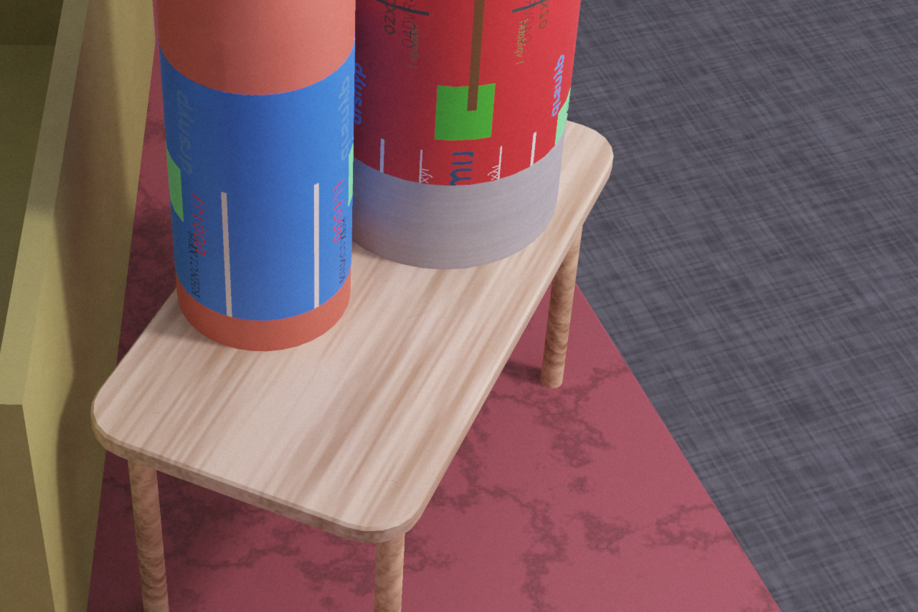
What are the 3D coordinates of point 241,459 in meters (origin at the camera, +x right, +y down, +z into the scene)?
(-0.070, 0.050, 0.630)

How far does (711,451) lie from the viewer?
5.573ft

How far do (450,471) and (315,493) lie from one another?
17.5cm

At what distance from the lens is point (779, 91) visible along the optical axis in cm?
206.2

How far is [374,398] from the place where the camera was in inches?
25.64

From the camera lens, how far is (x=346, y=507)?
2.027 ft

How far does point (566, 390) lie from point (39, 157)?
266 mm

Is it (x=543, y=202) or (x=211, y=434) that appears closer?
(x=211, y=434)

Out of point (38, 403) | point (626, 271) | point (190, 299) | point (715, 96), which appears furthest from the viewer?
point (715, 96)

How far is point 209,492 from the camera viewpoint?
777 millimetres

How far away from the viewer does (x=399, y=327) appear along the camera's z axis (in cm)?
67.5

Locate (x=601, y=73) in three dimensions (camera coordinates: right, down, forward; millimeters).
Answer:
(151, -246, 2069)

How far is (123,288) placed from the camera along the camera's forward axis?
2.782ft

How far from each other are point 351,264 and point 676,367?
43.31 inches

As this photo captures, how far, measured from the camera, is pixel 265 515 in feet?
2.52

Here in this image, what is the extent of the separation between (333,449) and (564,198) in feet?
0.49

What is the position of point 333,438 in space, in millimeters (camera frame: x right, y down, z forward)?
(-41, 43, 638)

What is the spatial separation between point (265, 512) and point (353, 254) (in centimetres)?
12.8

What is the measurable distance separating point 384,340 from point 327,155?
8.2 centimetres

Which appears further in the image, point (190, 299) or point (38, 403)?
point (190, 299)

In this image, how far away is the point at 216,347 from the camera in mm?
664

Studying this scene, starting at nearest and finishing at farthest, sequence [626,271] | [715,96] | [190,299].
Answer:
[190,299] < [626,271] < [715,96]

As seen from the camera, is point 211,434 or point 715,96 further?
point 715,96
